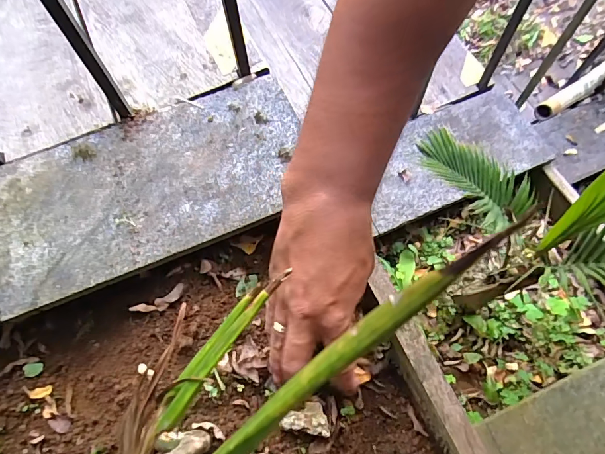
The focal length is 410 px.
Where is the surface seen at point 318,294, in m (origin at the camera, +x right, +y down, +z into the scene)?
(0.012, 0.049, 0.293)

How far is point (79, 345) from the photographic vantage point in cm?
38.3

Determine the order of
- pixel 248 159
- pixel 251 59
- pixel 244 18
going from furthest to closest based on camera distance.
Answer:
pixel 244 18
pixel 251 59
pixel 248 159

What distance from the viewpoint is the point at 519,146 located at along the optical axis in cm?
62.4

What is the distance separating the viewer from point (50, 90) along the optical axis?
0.428m

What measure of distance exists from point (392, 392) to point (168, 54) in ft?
1.357

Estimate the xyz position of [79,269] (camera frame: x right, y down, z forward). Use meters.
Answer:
(-0.190, 0.036, 0.349)

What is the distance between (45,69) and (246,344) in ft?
1.199

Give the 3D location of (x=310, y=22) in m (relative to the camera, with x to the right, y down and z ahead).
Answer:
(0.015, -0.368, 0.737)

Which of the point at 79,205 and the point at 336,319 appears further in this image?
the point at 79,205

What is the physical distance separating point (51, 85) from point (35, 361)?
27.8 cm

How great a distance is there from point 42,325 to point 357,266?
299mm

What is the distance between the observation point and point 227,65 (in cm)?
44.2

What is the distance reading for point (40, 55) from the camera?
449mm

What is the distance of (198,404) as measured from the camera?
0.364 m

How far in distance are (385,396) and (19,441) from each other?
1.054 feet

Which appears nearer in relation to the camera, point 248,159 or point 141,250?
point 141,250

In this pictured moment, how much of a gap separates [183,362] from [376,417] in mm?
183

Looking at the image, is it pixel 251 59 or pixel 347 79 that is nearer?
pixel 347 79

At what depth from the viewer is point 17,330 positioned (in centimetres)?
37.6

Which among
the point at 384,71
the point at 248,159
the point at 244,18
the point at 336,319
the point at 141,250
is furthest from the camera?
the point at 244,18

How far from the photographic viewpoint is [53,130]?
0.406 m

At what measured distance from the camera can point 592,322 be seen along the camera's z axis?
1.997 ft
